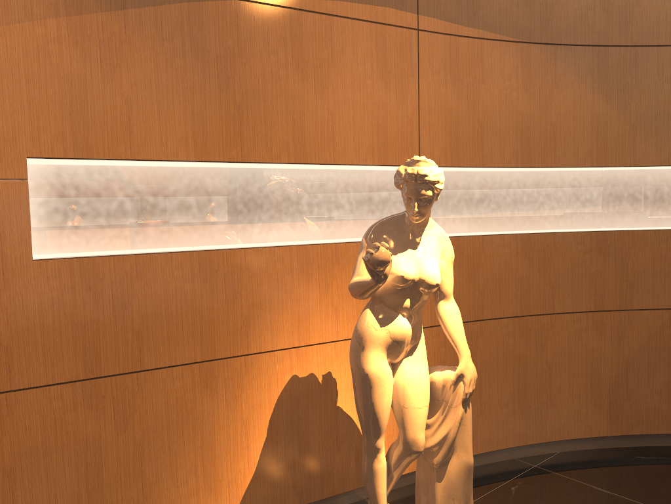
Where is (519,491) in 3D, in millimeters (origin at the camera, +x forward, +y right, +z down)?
(3314, 1052, 1362)

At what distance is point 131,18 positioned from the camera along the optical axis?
2451mm

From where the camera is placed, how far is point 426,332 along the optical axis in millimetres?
3349

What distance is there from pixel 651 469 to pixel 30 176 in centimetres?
375

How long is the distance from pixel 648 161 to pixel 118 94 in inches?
124

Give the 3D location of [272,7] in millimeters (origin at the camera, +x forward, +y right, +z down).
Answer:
(2767, -298, -1162)

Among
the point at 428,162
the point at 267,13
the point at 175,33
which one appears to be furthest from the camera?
the point at 267,13

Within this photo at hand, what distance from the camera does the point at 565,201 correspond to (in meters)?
3.65

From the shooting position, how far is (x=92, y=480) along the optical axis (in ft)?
8.12

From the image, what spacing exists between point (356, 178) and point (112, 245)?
127cm

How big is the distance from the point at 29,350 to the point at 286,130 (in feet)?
4.87

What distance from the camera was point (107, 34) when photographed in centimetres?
241

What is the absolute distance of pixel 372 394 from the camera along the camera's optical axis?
2470 millimetres

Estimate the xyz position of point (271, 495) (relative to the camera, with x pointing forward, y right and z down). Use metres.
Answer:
(2.91, -0.32, 1.22)

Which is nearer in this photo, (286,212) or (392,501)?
(286,212)

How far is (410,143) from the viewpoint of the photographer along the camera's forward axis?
322 cm

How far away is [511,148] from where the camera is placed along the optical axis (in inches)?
139

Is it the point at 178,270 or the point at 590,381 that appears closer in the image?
the point at 178,270

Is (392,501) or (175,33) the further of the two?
(392,501)

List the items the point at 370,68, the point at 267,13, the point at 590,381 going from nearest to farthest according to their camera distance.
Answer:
the point at 267,13, the point at 370,68, the point at 590,381

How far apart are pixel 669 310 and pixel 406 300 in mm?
2267

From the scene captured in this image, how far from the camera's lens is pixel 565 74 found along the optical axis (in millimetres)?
3581

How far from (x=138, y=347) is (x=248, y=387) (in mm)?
566
